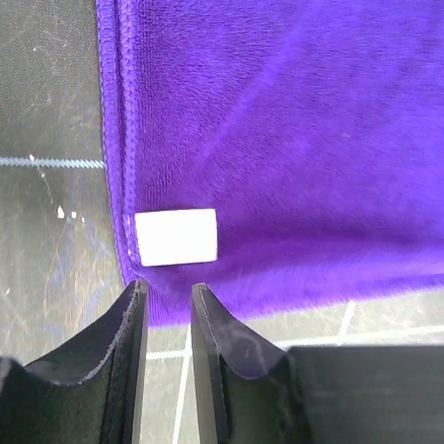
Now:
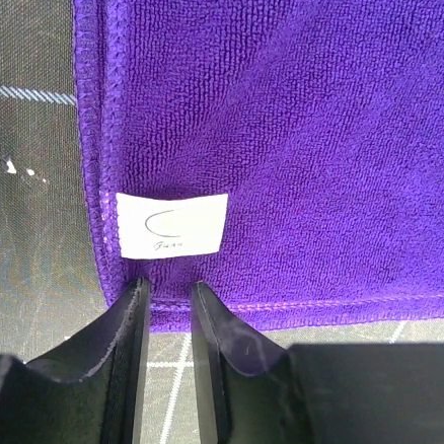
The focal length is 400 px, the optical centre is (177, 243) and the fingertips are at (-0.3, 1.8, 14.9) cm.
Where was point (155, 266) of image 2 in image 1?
[166, 271]
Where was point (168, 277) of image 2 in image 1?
[177, 279]
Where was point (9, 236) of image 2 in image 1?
[58, 262]
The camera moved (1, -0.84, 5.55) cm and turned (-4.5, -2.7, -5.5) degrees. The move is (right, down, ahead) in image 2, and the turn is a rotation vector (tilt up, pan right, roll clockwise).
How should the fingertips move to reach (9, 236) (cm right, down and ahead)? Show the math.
Same point in image 1: (58, 262)
Lens distortion: small
Corrected for the turn = (58, 262) rotated by (4.5, 2.7, 5.5) degrees = (78, 220)
Disparity in x = 78 - 9 = 69 px
Pixels from centre = 78 - 177 = -99 px
Depth = (focal length · move right - pixels from centre · move ahead) / disparity = (400 · 1 - (-99) · 5.55) / 69 = (400 - (-549.45)) / 69 = 949.45 / 69 = 13.8 cm
Right of the camera = (x - centre x) · depth / focal length = (9 - 177) · 13.8 / 400 = -5.8 cm
Down from the camera = (y - centre y) · depth / focal length = (236 - 243) · 13.8 / 400 = -0.2 cm
From the fingertips = (right, down, depth) - fingertips = (-5.8, -0.2, 13.8) - (-0.3, 1.8, 14.9) = (-5.5, -2.0, -1.1) cm
Would closing now pinch that exact spot? no
